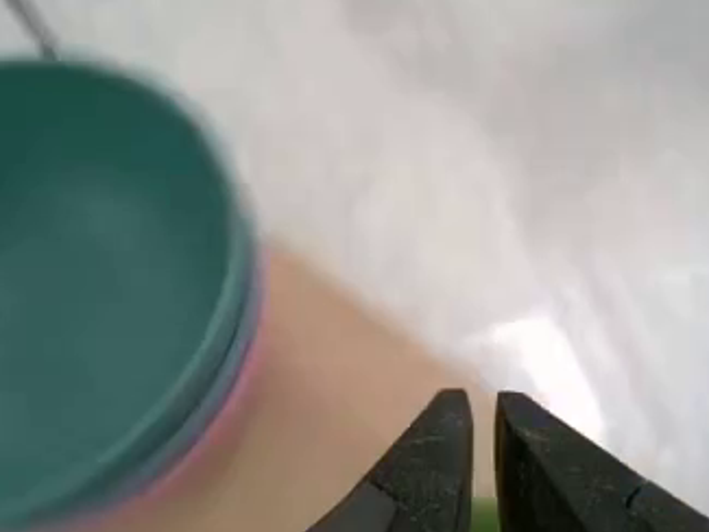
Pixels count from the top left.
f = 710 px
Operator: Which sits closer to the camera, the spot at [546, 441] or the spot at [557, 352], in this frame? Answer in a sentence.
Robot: Of the spot at [546, 441] and the spot at [557, 352], the shallower in depth is the spot at [546, 441].
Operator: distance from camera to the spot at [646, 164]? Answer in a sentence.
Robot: Seen from the camera, the spot at [646, 164] lies at a depth of 37.6 cm.
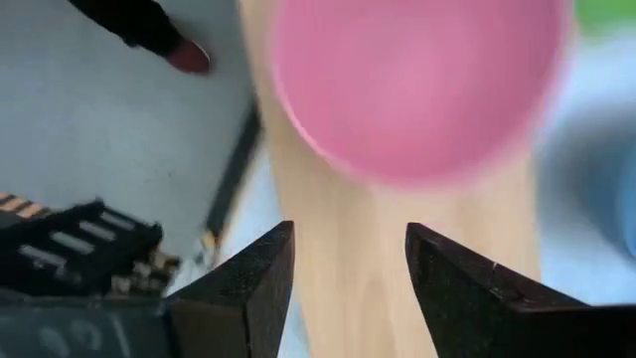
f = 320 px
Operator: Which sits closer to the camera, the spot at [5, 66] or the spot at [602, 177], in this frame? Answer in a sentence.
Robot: Of the spot at [5, 66] and the spot at [602, 177], the shallower in depth is the spot at [602, 177].
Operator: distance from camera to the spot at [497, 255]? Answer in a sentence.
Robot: Seen from the camera, the spot at [497, 255] lies at a depth of 25.8 cm.
